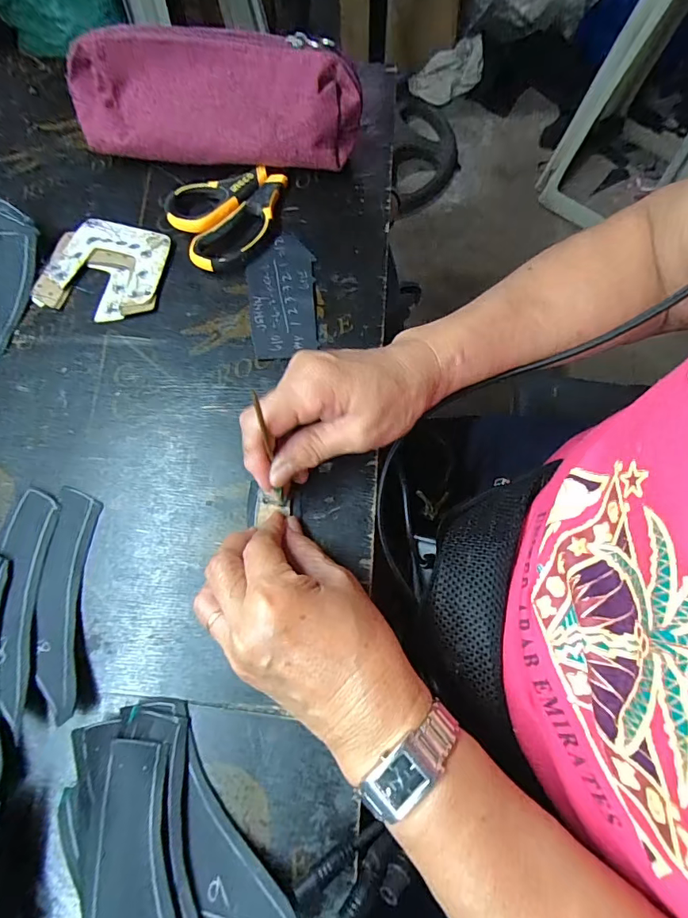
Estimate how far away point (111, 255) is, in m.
0.362
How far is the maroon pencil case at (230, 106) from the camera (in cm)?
36.8
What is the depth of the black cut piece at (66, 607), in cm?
28.3
